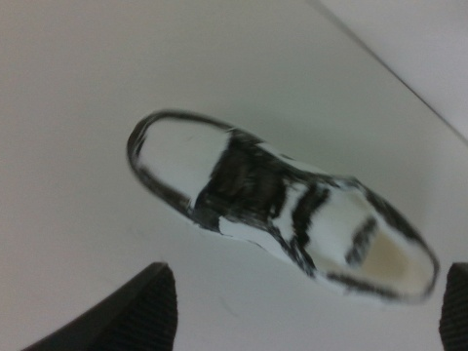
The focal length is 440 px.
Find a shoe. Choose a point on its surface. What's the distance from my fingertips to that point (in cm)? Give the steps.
Where the fingertips would meet: at (309, 296), depth ≈ 11.9 cm
Shoe: at (256, 196), depth ≈ 19.5 cm
Ahead = object depth - fingertip depth = 19.5 - 11.9 = 7.6 cm
Right of the fingertips ≈ -1.8 cm
Down from the fingertips ≈ -2.4 cm
Total distance = √(ahead² + right² + down²) = √(7.6² + (-1.8)² + (-2.4)²) = 8.2 cm
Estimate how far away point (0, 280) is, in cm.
22.7
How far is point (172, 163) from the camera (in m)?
0.209
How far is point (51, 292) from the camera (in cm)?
22.8
